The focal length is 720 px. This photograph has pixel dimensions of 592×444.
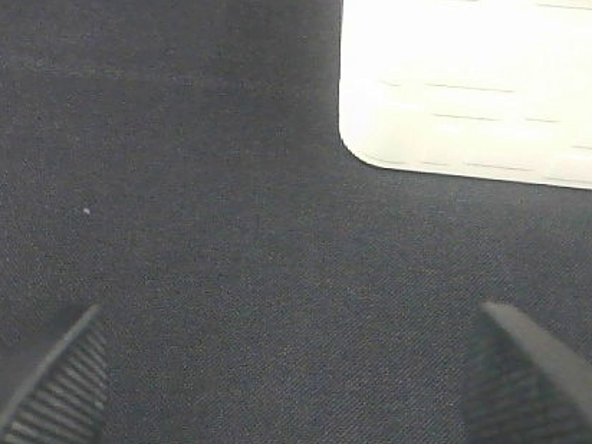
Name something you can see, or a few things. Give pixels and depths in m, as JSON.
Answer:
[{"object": "white bin", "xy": [543, 35], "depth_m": 0.335}]

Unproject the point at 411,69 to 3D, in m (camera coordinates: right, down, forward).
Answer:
(0.059, -0.078, 0.365)

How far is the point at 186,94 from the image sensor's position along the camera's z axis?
480mm

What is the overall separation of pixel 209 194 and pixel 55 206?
0.297ft

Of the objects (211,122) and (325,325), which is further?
(211,122)

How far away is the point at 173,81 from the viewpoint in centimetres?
48.6

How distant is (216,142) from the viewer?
17.99 inches

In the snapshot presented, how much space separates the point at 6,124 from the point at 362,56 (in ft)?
0.787

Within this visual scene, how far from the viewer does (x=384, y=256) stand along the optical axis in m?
0.414

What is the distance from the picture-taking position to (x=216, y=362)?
37.4cm

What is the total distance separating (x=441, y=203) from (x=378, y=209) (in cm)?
3.9

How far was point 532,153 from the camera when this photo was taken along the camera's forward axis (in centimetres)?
41.4

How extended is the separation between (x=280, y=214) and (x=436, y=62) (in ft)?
0.425

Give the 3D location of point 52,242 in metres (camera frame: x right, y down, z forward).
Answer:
(-0.139, 0.011, 0.411)

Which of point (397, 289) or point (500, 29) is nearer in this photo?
point (500, 29)

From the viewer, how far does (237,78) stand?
49.0 cm

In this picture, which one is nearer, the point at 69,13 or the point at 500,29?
the point at 500,29

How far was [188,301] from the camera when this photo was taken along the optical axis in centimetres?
39.3
